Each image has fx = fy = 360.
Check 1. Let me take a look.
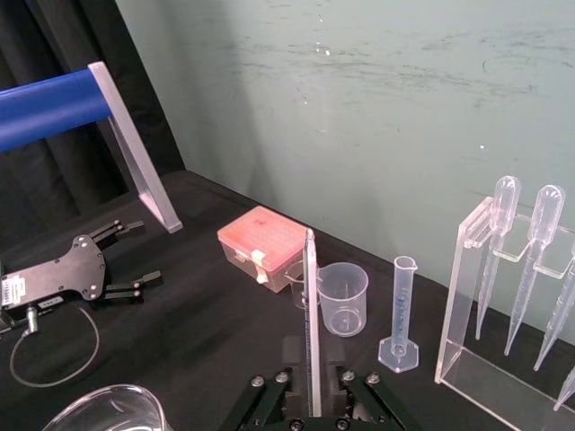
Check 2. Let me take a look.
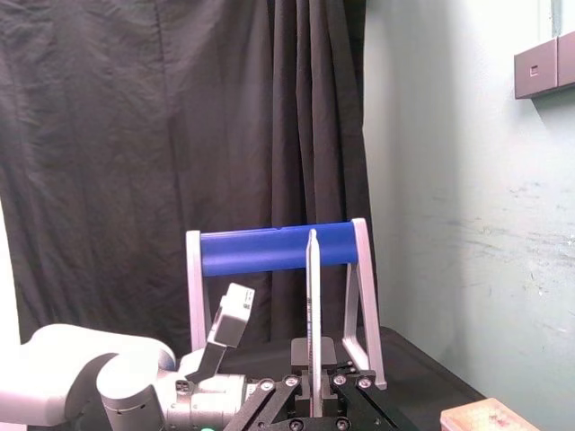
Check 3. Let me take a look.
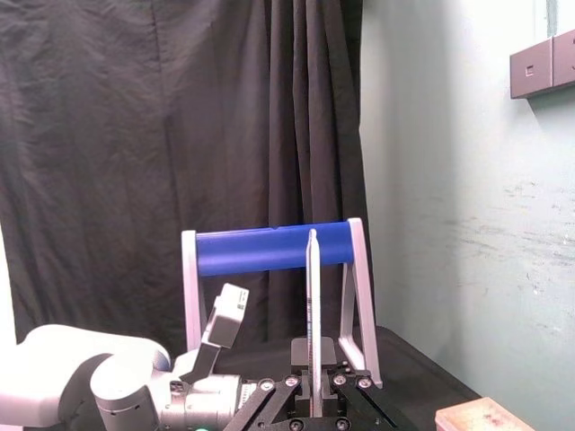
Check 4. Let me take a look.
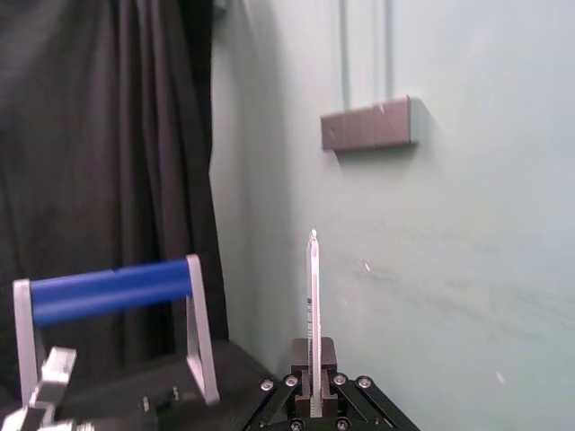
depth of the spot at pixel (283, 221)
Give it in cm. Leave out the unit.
116.6

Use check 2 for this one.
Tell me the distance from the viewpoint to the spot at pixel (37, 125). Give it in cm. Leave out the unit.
130.1

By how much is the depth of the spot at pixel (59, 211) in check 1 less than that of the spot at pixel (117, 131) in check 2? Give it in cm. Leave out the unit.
19.6

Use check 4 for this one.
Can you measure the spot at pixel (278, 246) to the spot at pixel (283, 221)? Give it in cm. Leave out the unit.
10.0

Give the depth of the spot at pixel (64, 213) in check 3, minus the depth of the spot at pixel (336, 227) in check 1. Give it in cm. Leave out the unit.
32.6

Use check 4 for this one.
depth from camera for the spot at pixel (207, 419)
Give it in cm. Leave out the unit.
64.3

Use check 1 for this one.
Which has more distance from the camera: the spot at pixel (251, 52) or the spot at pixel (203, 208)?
spot at pixel (251, 52)

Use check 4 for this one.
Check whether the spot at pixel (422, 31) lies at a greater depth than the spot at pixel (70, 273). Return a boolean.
False

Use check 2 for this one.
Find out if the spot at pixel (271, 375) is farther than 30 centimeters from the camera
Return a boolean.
True

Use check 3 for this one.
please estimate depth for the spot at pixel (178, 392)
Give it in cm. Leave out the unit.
35.8

